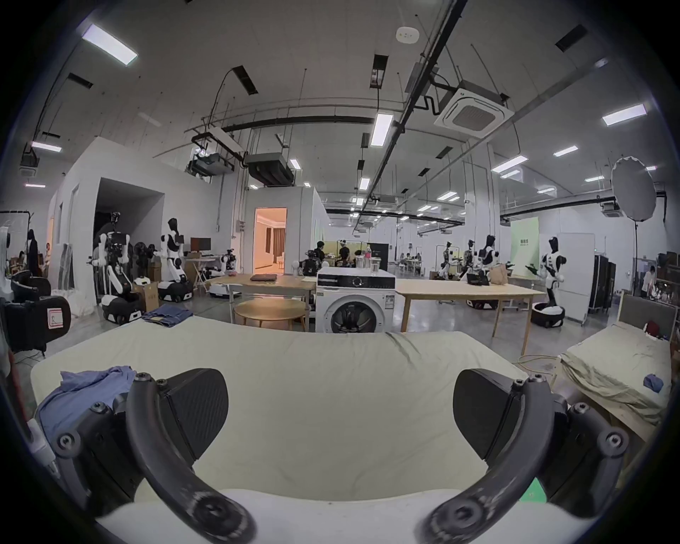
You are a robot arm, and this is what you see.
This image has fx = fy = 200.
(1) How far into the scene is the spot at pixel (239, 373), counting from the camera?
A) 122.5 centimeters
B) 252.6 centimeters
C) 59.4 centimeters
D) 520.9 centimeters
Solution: C
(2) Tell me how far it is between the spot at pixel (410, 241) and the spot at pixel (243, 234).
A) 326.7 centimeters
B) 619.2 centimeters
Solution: B
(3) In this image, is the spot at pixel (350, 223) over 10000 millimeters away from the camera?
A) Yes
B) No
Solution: B
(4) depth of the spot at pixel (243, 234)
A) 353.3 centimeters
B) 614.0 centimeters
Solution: B
